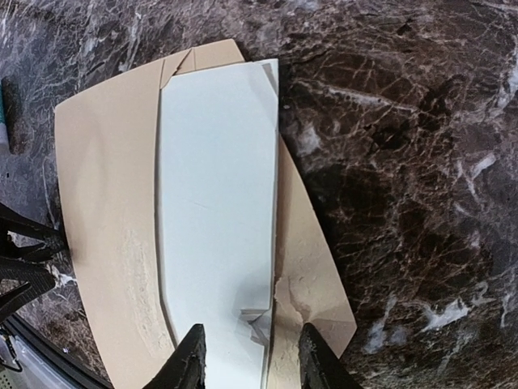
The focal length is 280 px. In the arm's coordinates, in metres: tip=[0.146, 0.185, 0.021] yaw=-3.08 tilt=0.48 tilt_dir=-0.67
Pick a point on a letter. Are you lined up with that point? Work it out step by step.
Letter: at (218, 186)
Where the gripper would land: (260, 323)
Error right in the picture ~ -0.017 m
Error up in the picture ~ 0.053 m
Picture right, in the arm's axes = (cos(yaw), sin(yaw)) = (cos(-3.08), sin(-3.08)) = (-0.998, -0.062)
Picture up, in the arm's axes = (-sin(yaw), cos(yaw)) = (0.062, -0.998)
Move = error right * picture right + error up * picture up = -0.017 * (-0.998, -0.062) + 0.053 * (0.062, -0.998) = (0.020, -0.052) m
New position = tip + move = (0.146, 0.185) + (0.020, -0.052) = (0.166, 0.133) m
Length of the move = sqrt(0.020**2 + (-0.052)**2) = 0.056 m
Lined up (within 0.02 m)? 0.056 >= 0.02, so no
